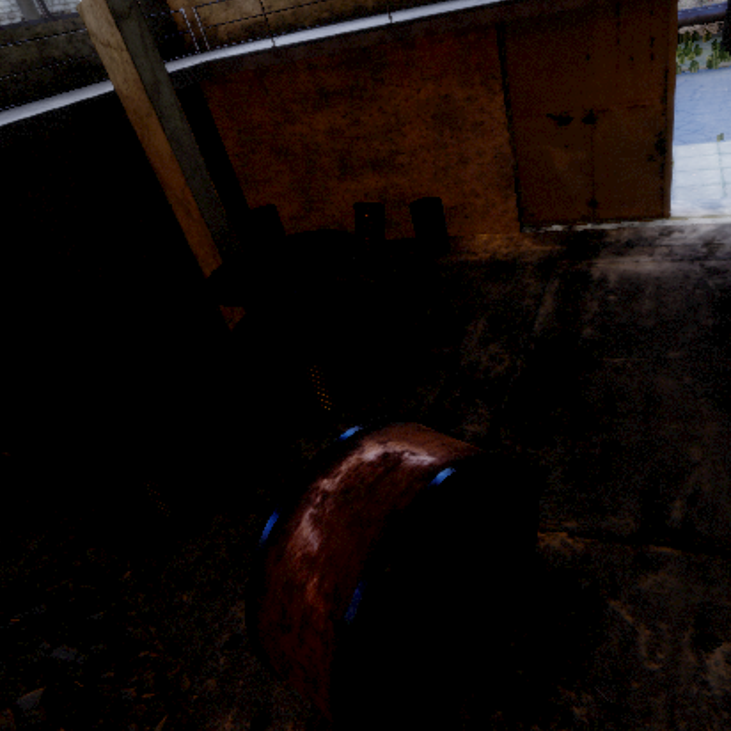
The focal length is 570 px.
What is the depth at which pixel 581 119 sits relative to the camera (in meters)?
9.50

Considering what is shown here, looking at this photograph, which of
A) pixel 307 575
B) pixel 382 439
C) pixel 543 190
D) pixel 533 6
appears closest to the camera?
pixel 307 575

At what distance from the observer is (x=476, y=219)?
11.2 metres

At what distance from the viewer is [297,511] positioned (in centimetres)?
362

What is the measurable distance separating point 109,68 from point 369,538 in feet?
22.4

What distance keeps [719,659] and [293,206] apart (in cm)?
1147

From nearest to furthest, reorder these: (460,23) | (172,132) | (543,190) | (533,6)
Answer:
(533,6), (460,23), (172,132), (543,190)

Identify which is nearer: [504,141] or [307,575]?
[307,575]

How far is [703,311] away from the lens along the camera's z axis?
23.9 ft

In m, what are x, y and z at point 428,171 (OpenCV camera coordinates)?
(1.29, -3.79, 11.02)

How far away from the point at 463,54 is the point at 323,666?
956cm

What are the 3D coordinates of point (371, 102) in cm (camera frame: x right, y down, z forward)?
(18, -493, 1071)

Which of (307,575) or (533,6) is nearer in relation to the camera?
(307,575)

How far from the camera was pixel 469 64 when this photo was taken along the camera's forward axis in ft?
31.3

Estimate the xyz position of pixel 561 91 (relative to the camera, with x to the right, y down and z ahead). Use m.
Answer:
(3.40, -4.71, 9.38)

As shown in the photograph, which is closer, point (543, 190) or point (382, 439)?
point (382, 439)

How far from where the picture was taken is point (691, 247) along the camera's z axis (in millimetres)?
8738

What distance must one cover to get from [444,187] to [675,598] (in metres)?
8.70

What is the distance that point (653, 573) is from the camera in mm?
4548

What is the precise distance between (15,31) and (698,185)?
41.4 feet

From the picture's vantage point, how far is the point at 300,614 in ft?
11.0

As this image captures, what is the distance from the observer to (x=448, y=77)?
9.82m

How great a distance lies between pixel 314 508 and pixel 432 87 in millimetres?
8853
